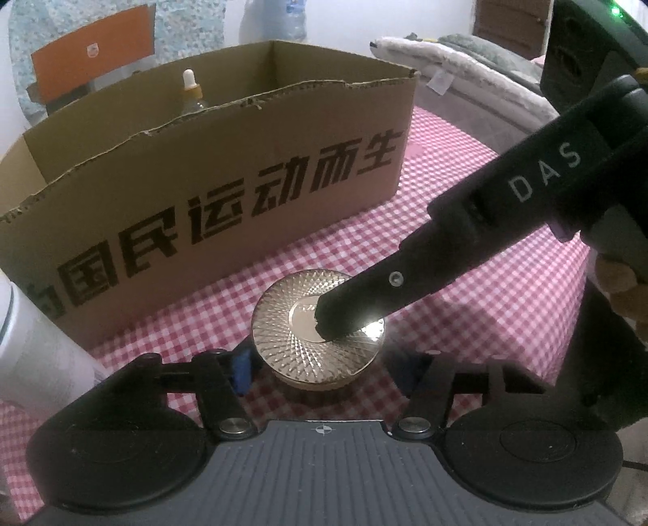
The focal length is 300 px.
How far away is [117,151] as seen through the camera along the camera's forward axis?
0.10 metres

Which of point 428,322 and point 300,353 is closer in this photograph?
point 300,353

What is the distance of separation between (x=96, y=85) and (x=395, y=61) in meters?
0.95

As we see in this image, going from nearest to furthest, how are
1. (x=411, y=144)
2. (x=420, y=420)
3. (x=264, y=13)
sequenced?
(x=420, y=420)
(x=411, y=144)
(x=264, y=13)

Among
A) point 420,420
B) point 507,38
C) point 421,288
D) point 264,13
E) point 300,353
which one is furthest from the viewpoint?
point 507,38

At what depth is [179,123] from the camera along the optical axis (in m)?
0.11

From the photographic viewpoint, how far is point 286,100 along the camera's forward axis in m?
0.13

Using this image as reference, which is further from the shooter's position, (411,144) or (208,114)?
(411,144)

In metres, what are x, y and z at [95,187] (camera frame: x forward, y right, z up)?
(0.098, -0.099, 0.034)

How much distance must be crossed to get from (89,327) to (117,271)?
4.6cm

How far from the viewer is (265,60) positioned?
0.29m

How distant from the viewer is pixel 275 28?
1276 mm

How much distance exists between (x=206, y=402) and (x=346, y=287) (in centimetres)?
6.2

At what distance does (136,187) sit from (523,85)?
729 millimetres

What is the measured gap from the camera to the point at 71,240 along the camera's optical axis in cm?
10.3

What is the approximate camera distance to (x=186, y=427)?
0.183ft

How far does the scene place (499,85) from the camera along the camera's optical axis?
45.9cm

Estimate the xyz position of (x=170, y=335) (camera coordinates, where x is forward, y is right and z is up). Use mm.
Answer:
(161, -93, -41)

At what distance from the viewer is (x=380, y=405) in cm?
14.0

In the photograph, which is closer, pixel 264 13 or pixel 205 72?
pixel 205 72

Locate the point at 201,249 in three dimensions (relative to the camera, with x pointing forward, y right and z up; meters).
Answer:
(0.162, -0.072, 0.010)

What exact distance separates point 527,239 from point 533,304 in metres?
0.07

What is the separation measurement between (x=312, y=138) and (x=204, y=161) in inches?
2.43
